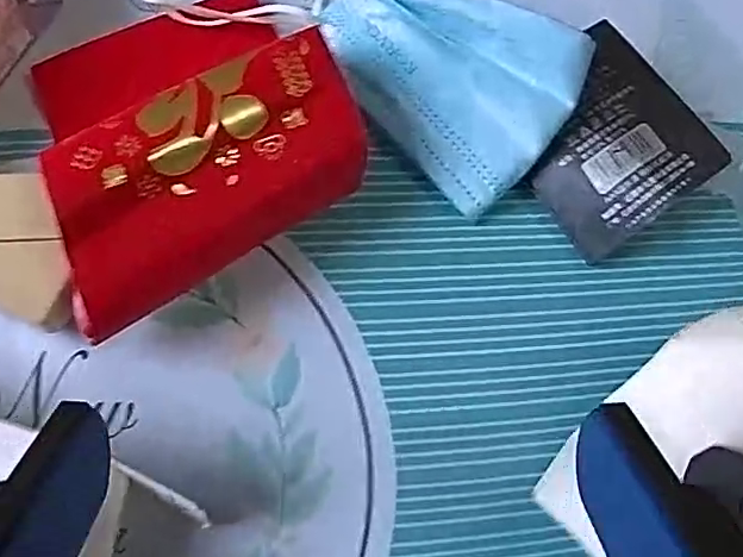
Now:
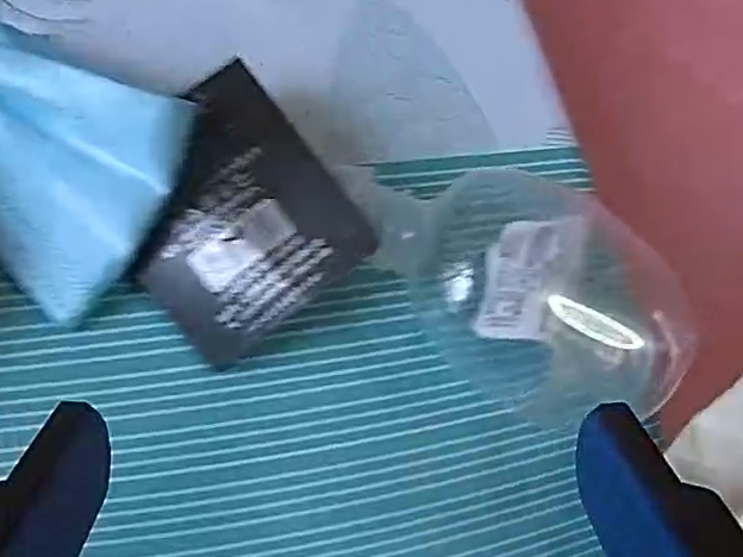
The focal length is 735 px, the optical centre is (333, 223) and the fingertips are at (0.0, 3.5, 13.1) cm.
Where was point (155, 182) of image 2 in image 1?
[565, 99]
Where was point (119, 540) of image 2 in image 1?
[514, 403]
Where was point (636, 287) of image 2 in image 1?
out of view
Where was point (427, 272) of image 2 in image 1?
out of view
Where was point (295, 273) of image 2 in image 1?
[668, 178]
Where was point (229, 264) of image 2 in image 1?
[614, 171]
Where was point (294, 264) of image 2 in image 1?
[668, 172]
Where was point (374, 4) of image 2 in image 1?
out of view
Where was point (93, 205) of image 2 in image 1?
[510, 114]
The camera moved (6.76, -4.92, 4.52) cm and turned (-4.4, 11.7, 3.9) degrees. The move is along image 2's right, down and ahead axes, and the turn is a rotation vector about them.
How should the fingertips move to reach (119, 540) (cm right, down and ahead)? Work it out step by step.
Same point in image 1: (514, 403)
Lens distortion: too large to triangulate
Depth ≈ 17.6 cm
Right of the camera ≈ -5.7 cm
Down from the camera ≈ 8.4 cm
Offset = (right, down, depth) - fingertips = (-5.7, 8.4, 17.6) - (0.0, 3.5, 13.1) = (-5.7, 4.9, 4.5) cm
Would closing now pinch that exact spot? no
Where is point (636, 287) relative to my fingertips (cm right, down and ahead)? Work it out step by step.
Same point in image 1: out of view, so can't triangulate
Depth ≈ 19.7 cm
Right of the camera ≈ 8.6 cm
Down from the camera ≈ 1.8 cm
Offset = (right, down, depth) - fingertips = (8.6, 1.8, 19.7) - (0.0, 3.5, 13.1) = (8.6, -1.7, 6.6) cm
Would closing now pinch that exact spot? no
